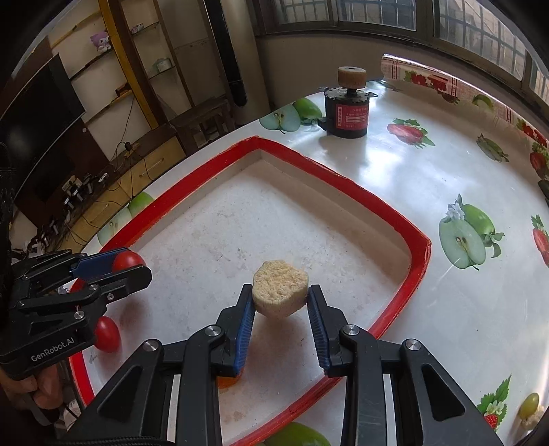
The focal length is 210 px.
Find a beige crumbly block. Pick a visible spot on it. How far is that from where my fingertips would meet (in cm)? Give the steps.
Where the fingertips would meet: pixel (281, 294), depth ≈ 12.9 cm
Beige crumbly block: pixel (279, 291), depth ≈ 10.3 cm
Ahead = object depth - fingertip depth = 10.3 - 12.9 = -2.6 cm
Right of the fingertips ≈ -0.2 cm
Down from the fingertips ≈ -0.9 cm
Total distance = √(ahead² + right² + down²) = √((-2.6)² + (-0.2)² + (-0.9)²) = 2.8 cm
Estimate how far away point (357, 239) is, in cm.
15.9
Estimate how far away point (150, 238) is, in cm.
19.1
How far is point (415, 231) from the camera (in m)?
0.12
